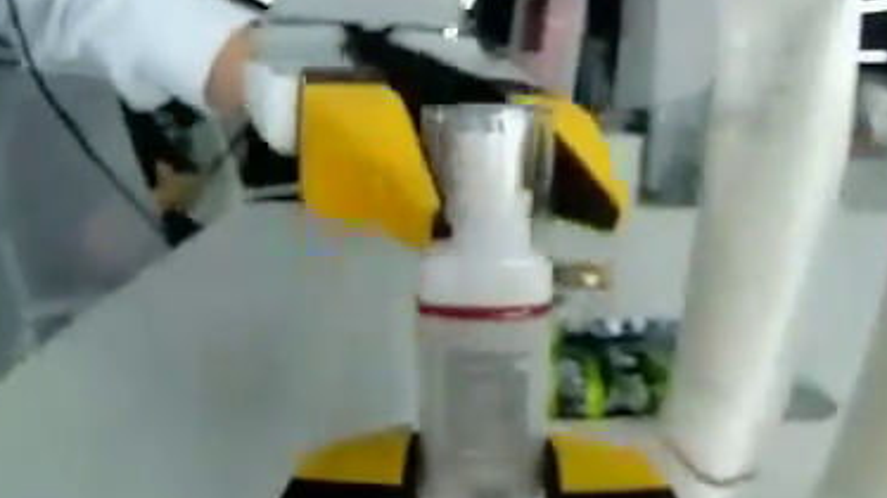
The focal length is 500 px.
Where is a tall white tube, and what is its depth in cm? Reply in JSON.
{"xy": [781, 48], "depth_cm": 11.5}
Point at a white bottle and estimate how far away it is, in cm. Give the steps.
Location: (487, 281)
Edges: (420, 337), (551, 337)
Size in the image = 551 − 420 = 131 px
True size ≈ 2.5 cm
Distance from the camera = focal length × true size ÷ size in the image = 500 × 2.5 ÷ 131 = 9.5 cm
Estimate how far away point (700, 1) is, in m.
4.057
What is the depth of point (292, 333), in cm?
28.5
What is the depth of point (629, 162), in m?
2.131
